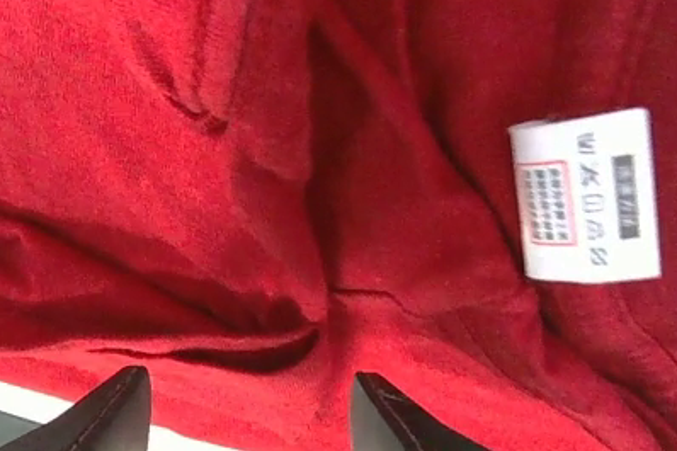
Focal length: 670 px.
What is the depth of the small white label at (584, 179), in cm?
10.2
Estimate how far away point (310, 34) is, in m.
0.104
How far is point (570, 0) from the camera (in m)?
0.088
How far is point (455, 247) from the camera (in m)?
0.116
